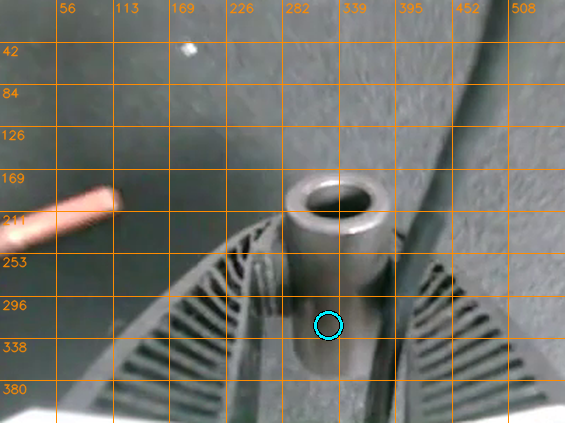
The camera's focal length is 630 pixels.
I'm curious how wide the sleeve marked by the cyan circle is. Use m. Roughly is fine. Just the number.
0.02
